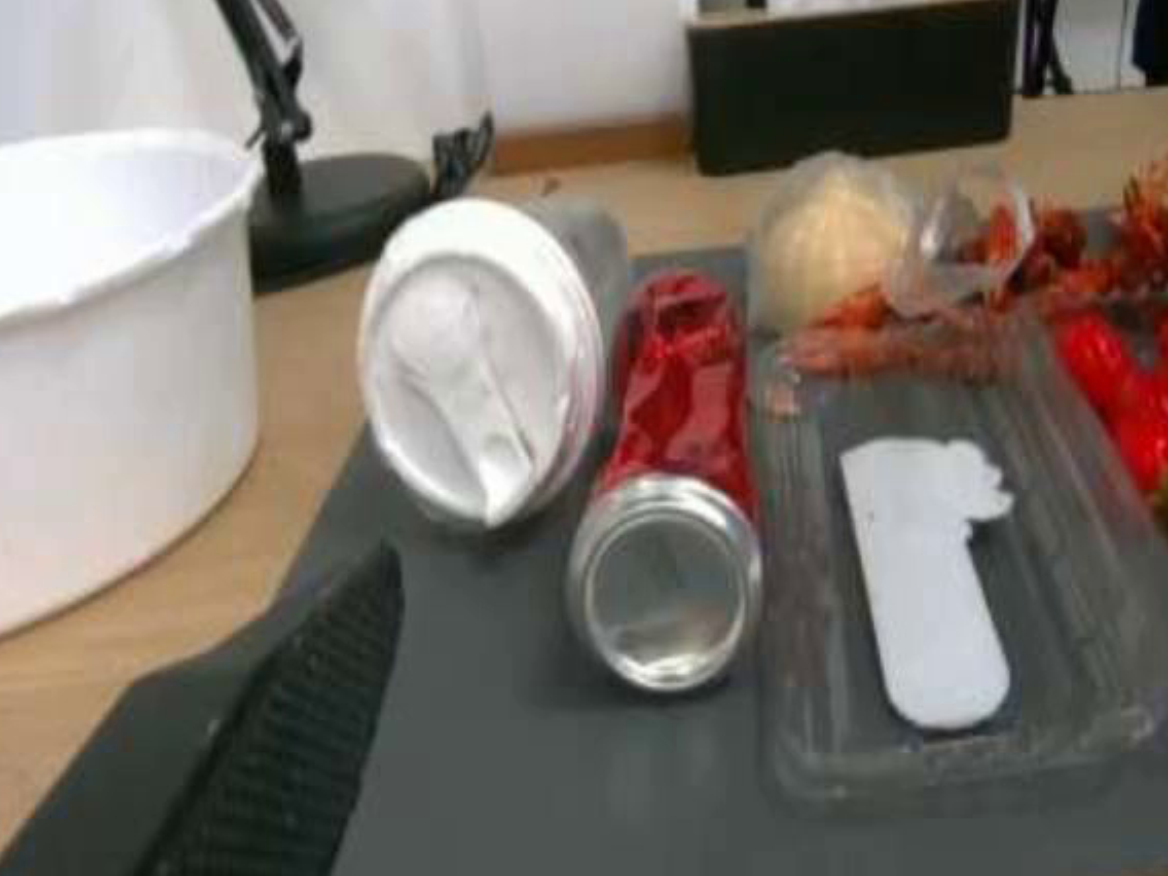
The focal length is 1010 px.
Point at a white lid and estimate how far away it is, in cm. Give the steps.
Position in the image: (482, 340)
Opposite edges: (358, 362), (603, 362)
Apparent span = 603 - 358 = 245 px
Real span ≈ 8.5 cm
Depth = focal length × real span / apparent span = 1010 × 8.5 / 245 = 35.0 cm
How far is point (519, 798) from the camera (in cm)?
27.3
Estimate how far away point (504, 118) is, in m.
0.774
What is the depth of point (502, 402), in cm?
35.1
